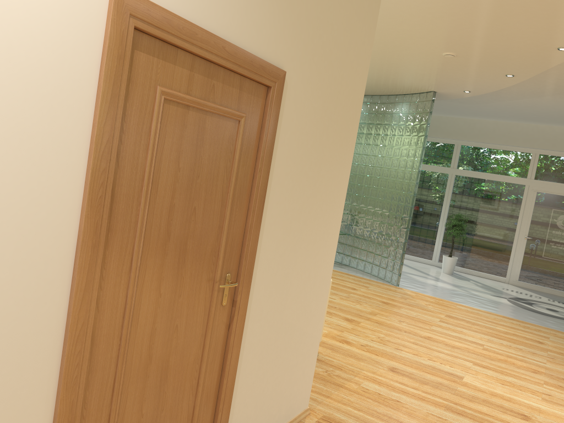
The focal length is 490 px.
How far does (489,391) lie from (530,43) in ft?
11.4

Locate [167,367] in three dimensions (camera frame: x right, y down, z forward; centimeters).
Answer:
(-48, 65, 204)

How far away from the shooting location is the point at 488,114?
10197mm

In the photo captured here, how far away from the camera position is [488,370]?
4.93m

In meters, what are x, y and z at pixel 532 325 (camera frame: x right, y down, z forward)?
(3.72, 1.69, 7.25)

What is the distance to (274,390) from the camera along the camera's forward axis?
2.91 meters

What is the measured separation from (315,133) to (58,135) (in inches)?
63.1

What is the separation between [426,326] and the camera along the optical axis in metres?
6.18

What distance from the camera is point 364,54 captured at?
123 inches

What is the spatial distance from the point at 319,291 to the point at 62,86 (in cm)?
220

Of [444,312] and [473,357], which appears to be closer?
[473,357]

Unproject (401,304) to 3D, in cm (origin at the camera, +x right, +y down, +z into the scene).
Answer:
(175, 136, 714)

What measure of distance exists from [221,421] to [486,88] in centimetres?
661

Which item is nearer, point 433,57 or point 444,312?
point 433,57

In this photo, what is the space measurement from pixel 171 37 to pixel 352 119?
1693 millimetres

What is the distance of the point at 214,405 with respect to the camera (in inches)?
94.6

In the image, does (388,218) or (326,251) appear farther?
(388,218)

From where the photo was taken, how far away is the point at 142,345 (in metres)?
1.88

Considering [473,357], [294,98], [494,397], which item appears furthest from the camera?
[473,357]

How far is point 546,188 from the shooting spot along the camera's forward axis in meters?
10.5

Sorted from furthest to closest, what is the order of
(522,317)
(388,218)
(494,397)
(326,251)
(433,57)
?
(388,218), (522,317), (433,57), (494,397), (326,251)

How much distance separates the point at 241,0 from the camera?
78.4 inches

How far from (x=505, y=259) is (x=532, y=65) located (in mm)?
6138
